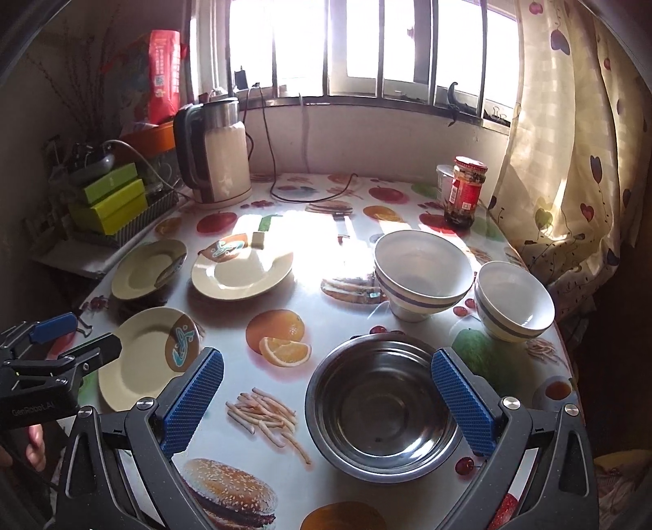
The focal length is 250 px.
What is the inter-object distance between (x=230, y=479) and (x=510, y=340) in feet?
0.986

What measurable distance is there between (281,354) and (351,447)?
0.117 m

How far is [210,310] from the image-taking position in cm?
28.8

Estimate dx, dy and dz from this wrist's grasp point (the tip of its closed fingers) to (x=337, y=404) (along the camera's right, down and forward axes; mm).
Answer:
(9, 73, 67)

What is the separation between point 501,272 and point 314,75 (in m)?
0.643

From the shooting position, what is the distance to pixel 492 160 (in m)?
0.538

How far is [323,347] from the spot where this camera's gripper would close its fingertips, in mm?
129

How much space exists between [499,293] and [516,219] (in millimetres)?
369

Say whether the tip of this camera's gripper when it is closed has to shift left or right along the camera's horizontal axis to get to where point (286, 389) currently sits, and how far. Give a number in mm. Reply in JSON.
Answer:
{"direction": "left", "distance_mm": 38}

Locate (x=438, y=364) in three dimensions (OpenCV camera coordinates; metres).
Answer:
(0.051, 0.040, 0.100)

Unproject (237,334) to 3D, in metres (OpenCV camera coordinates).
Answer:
(-0.099, 0.064, 0.263)

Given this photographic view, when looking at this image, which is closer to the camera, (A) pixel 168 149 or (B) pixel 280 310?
(B) pixel 280 310

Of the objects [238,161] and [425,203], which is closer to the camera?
[238,161]

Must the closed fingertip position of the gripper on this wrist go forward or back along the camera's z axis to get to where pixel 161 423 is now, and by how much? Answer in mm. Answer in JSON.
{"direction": "back", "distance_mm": 73}

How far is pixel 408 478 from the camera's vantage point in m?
0.122

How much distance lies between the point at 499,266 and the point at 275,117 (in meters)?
0.646

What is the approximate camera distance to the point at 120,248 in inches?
16.04

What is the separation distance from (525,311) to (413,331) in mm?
154

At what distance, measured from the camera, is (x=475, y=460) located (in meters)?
0.148

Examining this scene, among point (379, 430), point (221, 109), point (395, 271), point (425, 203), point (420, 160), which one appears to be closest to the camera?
point (379, 430)

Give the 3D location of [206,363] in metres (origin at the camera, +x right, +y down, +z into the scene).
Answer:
(-0.049, 0.036, 0.091)

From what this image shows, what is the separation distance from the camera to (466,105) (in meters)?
0.499

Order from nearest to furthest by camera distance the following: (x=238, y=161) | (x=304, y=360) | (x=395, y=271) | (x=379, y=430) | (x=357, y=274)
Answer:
1. (x=379, y=430)
2. (x=304, y=360)
3. (x=395, y=271)
4. (x=357, y=274)
5. (x=238, y=161)

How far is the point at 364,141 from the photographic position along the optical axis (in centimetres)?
59.6

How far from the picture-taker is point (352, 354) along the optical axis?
20.7 centimetres

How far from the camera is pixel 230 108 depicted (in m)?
0.409

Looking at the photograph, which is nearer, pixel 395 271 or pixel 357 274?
pixel 395 271
